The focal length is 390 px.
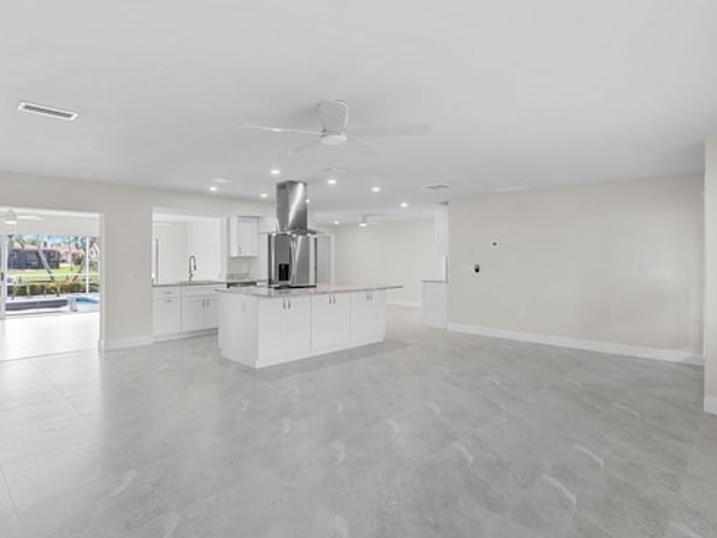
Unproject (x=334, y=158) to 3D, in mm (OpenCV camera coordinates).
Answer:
(-297, -1271, 4463)

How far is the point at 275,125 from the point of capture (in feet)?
11.0

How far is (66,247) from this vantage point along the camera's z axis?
1121 cm

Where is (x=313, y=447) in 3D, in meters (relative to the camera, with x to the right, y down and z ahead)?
(-0.33, 1.27, 2.79)

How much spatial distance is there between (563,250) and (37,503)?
700cm

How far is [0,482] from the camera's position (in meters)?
2.18

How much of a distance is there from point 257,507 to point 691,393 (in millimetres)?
4549

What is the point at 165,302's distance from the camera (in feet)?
21.0

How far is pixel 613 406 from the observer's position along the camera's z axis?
3.86 m

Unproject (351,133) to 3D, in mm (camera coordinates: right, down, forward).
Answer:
(-66, -1065, 3063)

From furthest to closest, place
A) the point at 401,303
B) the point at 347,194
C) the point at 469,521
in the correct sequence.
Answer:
the point at 401,303
the point at 347,194
the point at 469,521

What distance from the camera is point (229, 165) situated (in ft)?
15.5

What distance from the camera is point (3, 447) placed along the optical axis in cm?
261

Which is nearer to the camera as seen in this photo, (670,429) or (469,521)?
(469,521)

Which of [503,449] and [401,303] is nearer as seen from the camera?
[503,449]

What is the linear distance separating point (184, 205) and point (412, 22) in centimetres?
576

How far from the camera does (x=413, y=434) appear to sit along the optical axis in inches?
121

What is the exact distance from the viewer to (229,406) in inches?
139

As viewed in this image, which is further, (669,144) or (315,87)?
(669,144)

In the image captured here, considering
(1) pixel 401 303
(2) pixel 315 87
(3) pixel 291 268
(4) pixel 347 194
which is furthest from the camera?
(1) pixel 401 303

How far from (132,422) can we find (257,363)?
177cm

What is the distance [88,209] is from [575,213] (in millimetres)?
7483

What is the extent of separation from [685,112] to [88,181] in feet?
22.6
